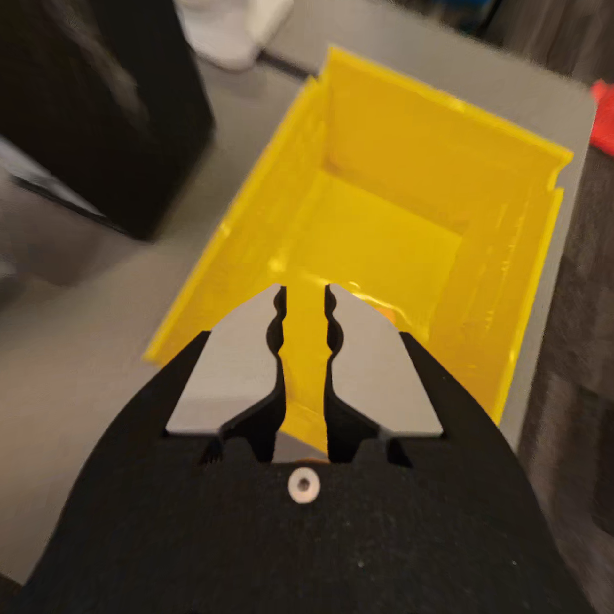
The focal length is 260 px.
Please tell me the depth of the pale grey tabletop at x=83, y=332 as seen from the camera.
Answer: ~25.4 centimetres
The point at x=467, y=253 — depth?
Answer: ~27.3 centimetres
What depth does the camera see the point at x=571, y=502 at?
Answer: ~88.5 centimetres
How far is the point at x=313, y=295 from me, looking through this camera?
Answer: ~27.5 centimetres
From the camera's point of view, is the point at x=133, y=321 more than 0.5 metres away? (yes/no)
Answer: no
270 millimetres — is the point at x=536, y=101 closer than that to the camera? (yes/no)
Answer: no
